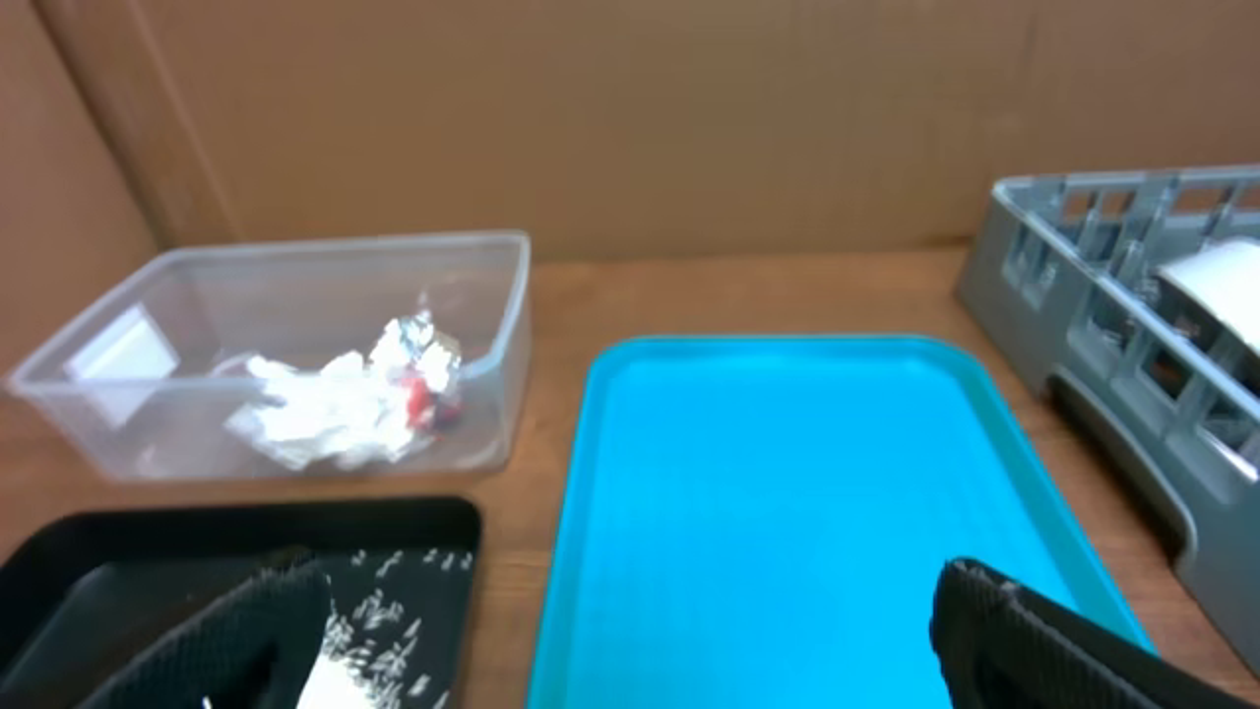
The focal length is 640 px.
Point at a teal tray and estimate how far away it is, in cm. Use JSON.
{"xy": [798, 465], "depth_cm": 43.6}
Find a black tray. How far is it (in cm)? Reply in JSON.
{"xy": [107, 568], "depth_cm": 39.5}
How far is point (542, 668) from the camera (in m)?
0.318
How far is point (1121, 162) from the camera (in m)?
0.627
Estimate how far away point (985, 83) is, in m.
0.586
